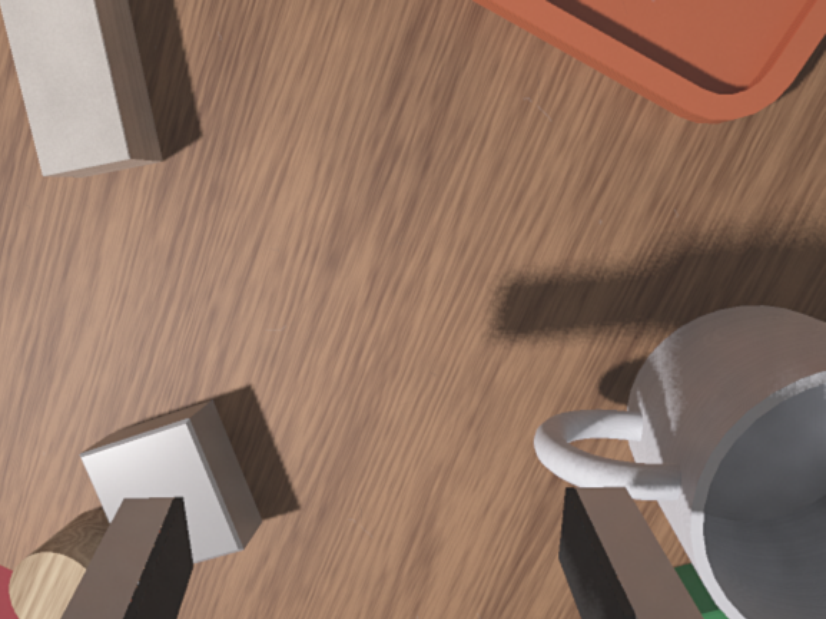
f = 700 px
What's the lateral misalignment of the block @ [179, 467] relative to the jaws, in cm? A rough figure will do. 7 centimetres to the left, roughly.
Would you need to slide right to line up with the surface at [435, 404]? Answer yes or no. yes
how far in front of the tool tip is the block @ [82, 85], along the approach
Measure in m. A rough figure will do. About 0.12 metres along the axis.
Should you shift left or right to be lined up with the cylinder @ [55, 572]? That's left.
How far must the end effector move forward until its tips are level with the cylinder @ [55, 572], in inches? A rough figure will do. 3 inches from the fingertips.
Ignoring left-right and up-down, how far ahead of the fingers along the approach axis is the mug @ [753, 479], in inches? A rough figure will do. Looks like 3 inches.
